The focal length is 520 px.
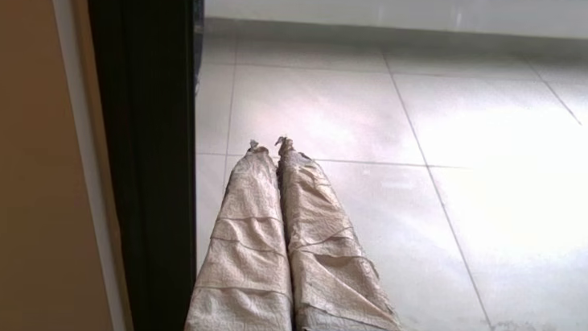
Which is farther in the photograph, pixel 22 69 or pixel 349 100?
pixel 349 100

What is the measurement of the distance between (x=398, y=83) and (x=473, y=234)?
28.01 inches

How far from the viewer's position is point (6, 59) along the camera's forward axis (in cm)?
38.2

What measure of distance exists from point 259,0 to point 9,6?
1.900m

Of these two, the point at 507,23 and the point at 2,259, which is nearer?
the point at 2,259

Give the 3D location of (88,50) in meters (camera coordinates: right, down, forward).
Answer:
(-0.189, -0.105, 0.463)

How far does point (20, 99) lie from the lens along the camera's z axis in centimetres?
40.4

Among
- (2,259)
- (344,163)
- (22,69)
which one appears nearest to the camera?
(22,69)

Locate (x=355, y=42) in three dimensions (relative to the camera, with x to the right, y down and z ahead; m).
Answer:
(0.235, -0.480, 2.124)

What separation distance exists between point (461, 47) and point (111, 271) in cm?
183.9

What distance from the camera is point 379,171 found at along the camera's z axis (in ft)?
5.127

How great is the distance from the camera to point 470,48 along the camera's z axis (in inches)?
83.33

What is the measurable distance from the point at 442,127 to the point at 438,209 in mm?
377

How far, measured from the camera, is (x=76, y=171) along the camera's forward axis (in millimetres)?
458

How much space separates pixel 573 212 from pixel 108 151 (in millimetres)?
1331

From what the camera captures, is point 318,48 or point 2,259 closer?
point 2,259

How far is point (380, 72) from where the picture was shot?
6.464ft

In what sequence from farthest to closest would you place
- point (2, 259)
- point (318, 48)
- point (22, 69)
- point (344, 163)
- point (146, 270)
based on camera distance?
point (318, 48) > point (344, 163) > point (146, 270) > point (2, 259) > point (22, 69)

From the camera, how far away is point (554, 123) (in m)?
1.776

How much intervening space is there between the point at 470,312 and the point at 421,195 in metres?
0.382

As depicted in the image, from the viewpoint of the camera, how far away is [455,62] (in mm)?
2048

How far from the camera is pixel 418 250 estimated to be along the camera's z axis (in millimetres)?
1348

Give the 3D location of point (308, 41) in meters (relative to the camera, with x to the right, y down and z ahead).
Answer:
(0.050, -0.486, 2.111)
